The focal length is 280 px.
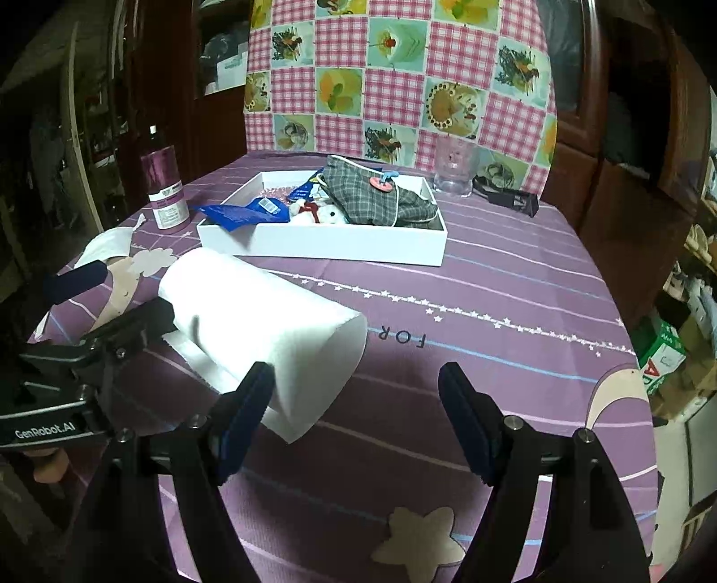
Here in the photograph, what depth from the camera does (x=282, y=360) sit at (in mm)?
117

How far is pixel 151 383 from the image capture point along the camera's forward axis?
0.16m

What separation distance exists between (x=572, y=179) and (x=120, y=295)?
80.6 cm

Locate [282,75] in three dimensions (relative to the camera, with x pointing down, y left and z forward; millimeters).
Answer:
(-520, 171, 477)

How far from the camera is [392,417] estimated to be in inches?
5.98

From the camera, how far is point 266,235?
261 millimetres

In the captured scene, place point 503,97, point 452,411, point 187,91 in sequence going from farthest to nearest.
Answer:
point 187,91 > point 503,97 > point 452,411

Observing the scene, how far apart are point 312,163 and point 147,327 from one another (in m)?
0.57

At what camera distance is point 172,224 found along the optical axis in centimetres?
33.1

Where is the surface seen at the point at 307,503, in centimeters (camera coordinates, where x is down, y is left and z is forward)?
(10.7, 2.5, 11.1)

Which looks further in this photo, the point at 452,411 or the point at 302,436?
the point at 302,436

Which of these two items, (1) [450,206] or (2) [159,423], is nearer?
(2) [159,423]

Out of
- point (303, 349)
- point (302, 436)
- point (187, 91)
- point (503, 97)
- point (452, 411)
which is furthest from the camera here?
point (187, 91)

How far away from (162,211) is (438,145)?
448 millimetres

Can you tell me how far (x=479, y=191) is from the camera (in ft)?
1.44

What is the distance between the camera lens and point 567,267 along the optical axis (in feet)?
0.92

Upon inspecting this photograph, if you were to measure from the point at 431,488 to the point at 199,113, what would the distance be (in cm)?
103.7

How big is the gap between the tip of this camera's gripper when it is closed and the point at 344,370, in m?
0.03

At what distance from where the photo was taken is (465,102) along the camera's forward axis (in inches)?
15.61

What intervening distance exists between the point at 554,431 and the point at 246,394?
7.36 inches

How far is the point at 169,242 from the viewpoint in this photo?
1.039ft

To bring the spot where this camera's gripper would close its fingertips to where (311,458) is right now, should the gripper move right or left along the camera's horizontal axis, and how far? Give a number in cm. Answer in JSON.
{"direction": "left", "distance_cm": 2.6}

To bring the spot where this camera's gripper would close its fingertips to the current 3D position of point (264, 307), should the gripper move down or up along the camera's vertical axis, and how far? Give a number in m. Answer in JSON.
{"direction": "up", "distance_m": 0.031}

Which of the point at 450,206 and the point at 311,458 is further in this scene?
the point at 450,206

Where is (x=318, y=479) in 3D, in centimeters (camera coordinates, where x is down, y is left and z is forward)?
(9.8, 2.0, 12.2)

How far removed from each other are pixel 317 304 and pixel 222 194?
0.43 metres

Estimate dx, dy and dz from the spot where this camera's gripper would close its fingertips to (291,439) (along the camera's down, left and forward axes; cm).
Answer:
(4.2, 3.6, 0.5)
